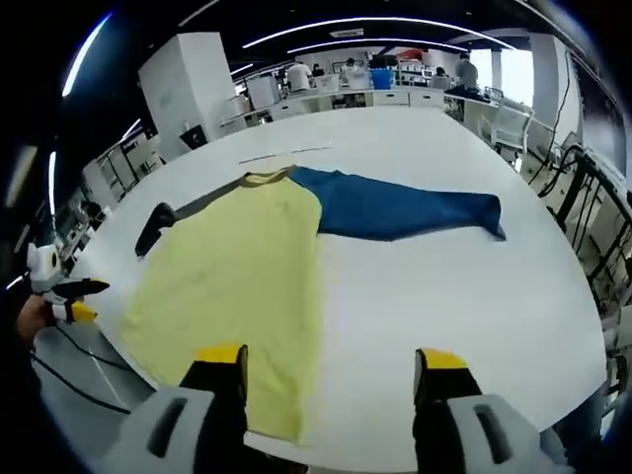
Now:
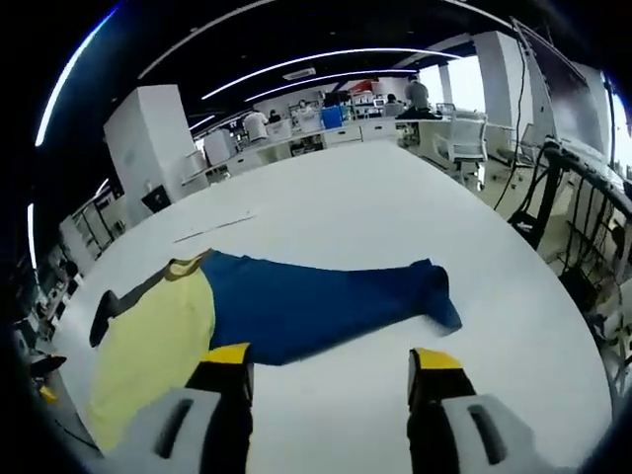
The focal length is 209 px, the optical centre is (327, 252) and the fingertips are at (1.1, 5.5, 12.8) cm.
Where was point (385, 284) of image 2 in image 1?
[455, 203]
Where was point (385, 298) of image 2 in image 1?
[454, 212]
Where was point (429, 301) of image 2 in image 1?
[485, 218]
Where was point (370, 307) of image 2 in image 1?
[446, 214]
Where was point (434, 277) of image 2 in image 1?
[492, 203]
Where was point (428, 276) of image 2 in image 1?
[487, 202]
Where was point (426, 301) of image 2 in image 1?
[483, 218]
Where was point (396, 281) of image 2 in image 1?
[463, 202]
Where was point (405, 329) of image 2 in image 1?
[466, 233]
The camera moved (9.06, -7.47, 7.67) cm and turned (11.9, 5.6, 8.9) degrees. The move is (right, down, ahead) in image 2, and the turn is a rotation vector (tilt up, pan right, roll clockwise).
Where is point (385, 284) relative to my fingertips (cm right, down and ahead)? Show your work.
In image 1: (455, 203)
Lens distortion: too large to triangulate
Depth ~ 20.6 cm
Right of the camera ~ 5.9 cm
Down from the camera ~ 3.3 cm
From the fingertips = (right, down, depth) - fingertips = (5.9, 3.3, 20.6) - (1.1, 5.5, 12.8) = (4.8, -2.2, 7.8) cm
Is that point where the fingertips would close? no
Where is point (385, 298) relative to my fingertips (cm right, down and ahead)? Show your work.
In image 1: (454, 212)
Lens distortion: too large to triangulate
Depth ~ 19.4 cm
Right of the camera ~ 5.6 cm
Down from the camera ~ 4.5 cm
From the fingertips = (right, down, depth) - fingertips = (5.6, 4.5, 19.4) - (1.1, 5.5, 12.8) = (4.5, -1.0, 6.6) cm
Is that point where the fingertips would close? no
